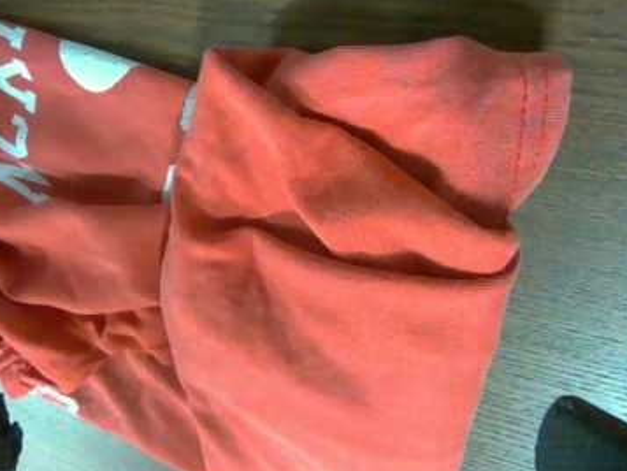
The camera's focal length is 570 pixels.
| measured fingertip distance to the fabric at pixel 208,253 | 10 cm. |
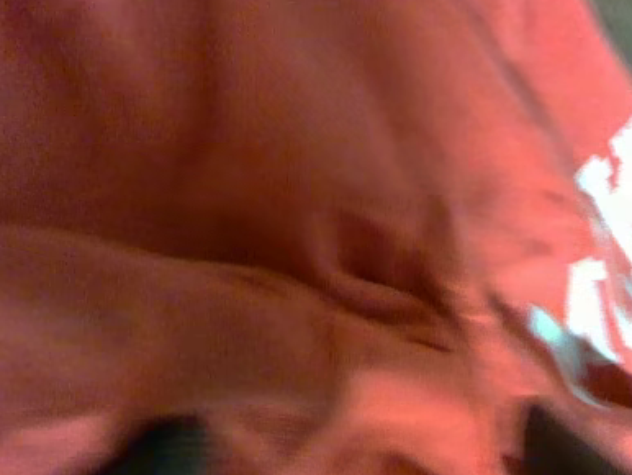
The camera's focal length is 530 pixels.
| measured fingertip distance to the fabric at pixel 220,210 | 5 cm. |
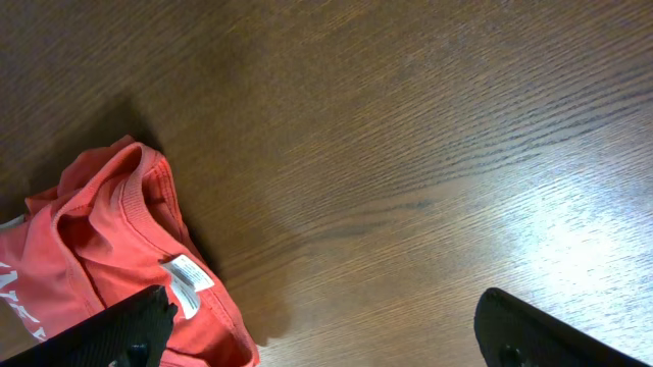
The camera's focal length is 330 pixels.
| measured fingertip distance to the fabric at pixel 98,236 | 19 cm. |
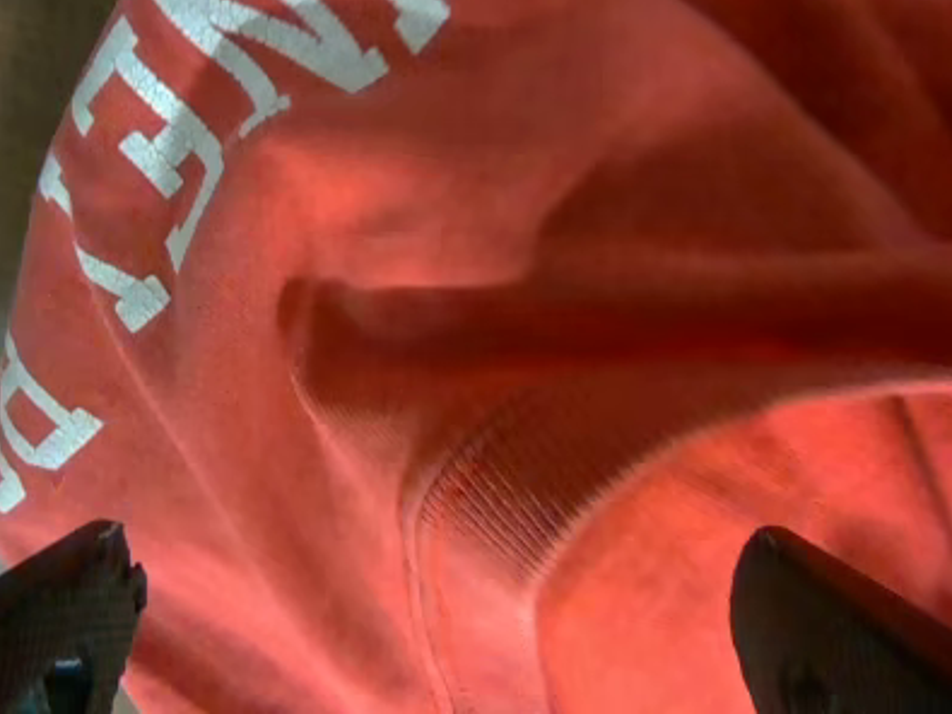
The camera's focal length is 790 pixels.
| measured fingertip distance to the fabric at pixel 572,264 | 5 cm. |
